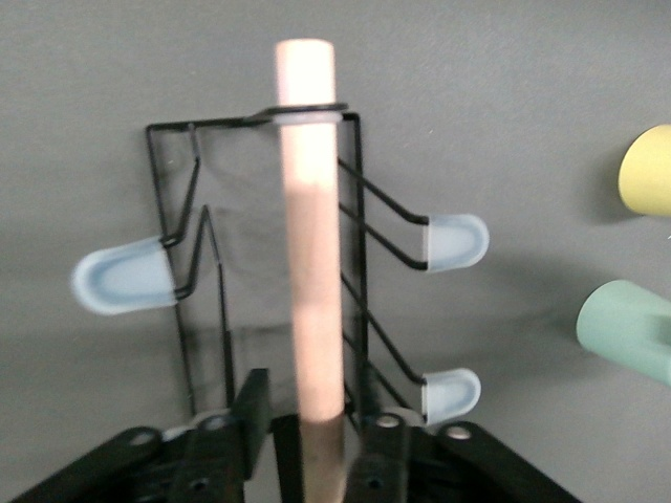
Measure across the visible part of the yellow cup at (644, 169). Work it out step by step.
True span ≈ 6.7 cm
Edges: (644, 133), (644, 213)
Span in pixels = 213 − 133 = 80 px
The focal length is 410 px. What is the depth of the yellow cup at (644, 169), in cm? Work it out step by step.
Depth = focal length × true span / span in pixels = 410 × 6.7 / 80 = 34.3 cm
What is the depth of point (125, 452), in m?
0.105
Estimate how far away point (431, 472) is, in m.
0.106
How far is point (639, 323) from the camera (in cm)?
33.4
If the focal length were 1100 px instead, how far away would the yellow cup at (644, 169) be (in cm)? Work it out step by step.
Depth = focal length × true span / span in pixels = 1100 × 6.7 / 80 = 92.1 cm
